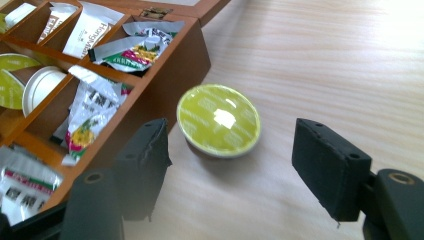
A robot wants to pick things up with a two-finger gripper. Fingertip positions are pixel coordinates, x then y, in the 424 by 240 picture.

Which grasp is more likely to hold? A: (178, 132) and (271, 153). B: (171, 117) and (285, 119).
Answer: A

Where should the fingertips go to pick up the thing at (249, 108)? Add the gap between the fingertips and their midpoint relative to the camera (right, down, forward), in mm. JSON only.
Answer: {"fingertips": [[177, 149], [272, 116]], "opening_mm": 71, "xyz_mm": [9, 10, 153]}

